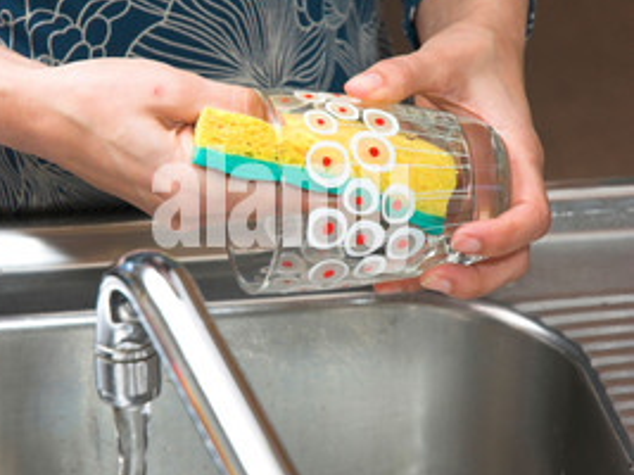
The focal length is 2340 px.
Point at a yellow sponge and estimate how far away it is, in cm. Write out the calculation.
Location: (302, 141)
Edges: (195, 134), (457, 176)
Span in the image = sqrt((457 - 195)^2 + (176 - 134)^2) = 265 px
Physical span: about 12.4 cm
Depth = focal length * physical span / span in the image = 2340 * 12.4 / 265 = 109.5 cm
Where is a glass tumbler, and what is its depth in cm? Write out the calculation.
Location: (350, 188)
Edges: (198, 162), (509, 181)
Span in the image = sqrt((509 - 198)^2 + (181 - 162)^2) = 312 px
Physical span: about 15.1 cm
Depth = focal length * physical span / span in the image = 2340 * 15.1 / 312 = 113.2 cm
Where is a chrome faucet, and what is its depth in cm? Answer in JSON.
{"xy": [226, 428], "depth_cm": 89.4}
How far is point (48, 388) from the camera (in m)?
1.313
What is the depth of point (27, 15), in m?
1.361
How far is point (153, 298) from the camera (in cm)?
98.6
